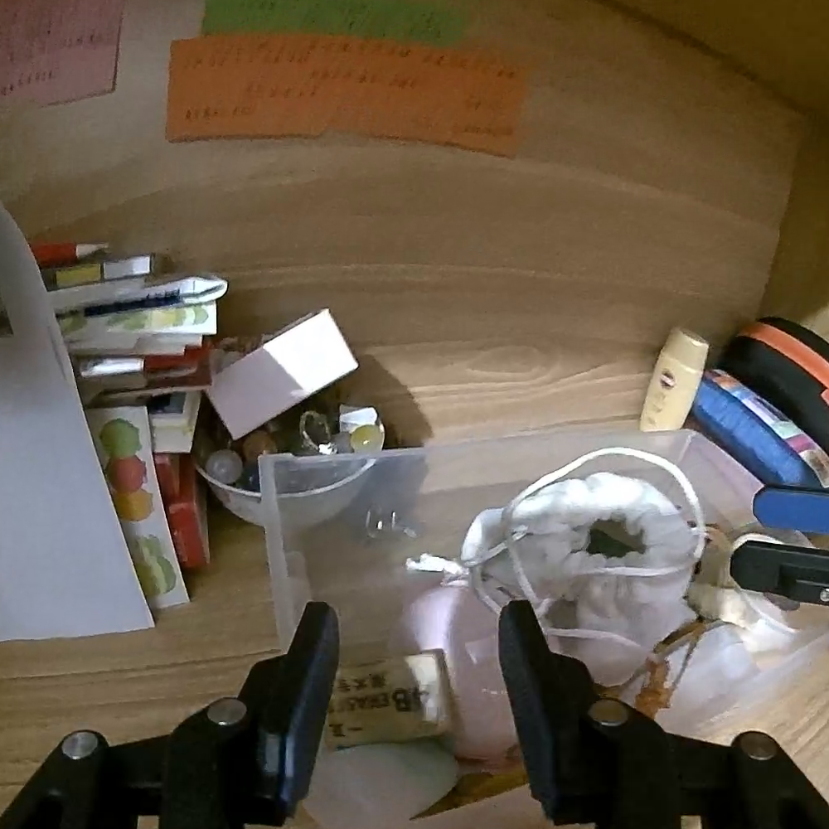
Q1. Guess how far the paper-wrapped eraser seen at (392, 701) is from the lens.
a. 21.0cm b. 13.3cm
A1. b

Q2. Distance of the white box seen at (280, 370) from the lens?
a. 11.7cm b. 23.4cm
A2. b

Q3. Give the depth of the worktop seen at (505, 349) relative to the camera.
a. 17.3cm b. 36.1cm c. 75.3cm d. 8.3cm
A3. b

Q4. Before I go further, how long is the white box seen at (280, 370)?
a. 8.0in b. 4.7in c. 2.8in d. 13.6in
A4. c

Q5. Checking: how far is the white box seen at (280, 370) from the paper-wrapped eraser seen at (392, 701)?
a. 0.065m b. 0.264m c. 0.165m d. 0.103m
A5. c

